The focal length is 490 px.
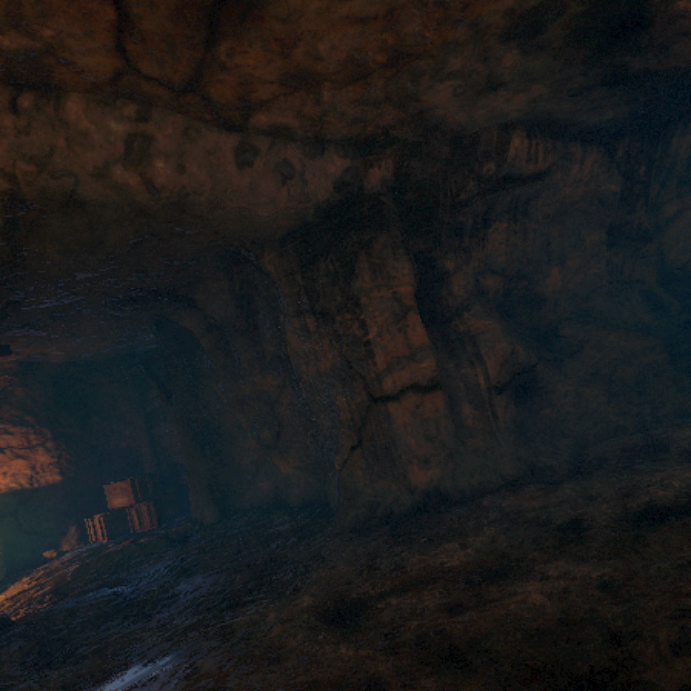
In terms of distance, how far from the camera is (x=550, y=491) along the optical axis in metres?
5.74

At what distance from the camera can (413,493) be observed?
6675 millimetres

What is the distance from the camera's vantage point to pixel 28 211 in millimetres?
5513

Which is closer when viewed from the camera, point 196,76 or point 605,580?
point 605,580

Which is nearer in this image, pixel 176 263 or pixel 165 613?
pixel 165 613

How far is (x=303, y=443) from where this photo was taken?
930 cm

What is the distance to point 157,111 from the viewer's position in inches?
215

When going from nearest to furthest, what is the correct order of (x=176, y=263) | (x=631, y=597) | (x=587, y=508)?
(x=631, y=597) < (x=587, y=508) < (x=176, y=263)

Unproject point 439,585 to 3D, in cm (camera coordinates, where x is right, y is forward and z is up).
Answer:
(84, 422, -211)

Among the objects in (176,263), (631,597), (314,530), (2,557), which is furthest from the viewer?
(2,557)

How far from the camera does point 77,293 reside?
8299mm

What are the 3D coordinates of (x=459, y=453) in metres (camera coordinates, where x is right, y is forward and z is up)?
(1.65, 6.84, -1.54)

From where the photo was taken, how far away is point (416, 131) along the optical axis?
22.5ft

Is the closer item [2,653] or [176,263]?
[2,653]

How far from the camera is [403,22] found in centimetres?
487

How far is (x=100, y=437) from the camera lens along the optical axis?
13713 mm

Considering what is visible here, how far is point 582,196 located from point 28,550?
1423cm

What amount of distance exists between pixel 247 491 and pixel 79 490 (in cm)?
469

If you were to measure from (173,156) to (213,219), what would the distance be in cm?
110

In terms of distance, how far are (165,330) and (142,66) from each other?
23.2 ft

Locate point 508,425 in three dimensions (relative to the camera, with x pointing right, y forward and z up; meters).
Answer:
(2.76, 7.93, -1.34)

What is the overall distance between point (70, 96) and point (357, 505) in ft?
18.4

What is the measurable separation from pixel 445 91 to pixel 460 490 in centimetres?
520
